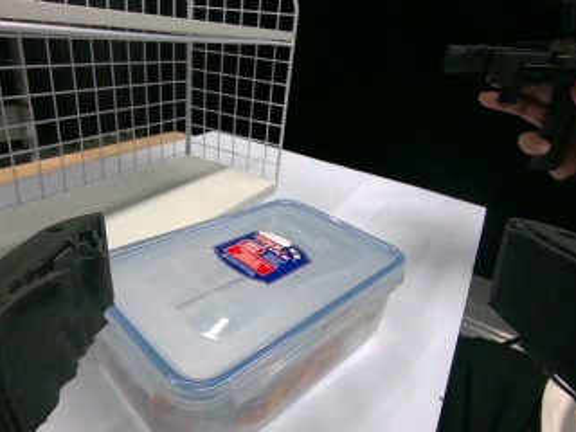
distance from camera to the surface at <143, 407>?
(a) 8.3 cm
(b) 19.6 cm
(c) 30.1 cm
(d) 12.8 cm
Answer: b
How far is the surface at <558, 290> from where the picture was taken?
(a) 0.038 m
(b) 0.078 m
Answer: b
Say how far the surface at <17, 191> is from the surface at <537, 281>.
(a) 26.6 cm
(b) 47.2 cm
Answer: b
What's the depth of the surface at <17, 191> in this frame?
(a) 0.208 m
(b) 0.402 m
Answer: b
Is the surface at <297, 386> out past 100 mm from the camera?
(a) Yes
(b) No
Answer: a
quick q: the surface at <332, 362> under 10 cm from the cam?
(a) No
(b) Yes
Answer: a
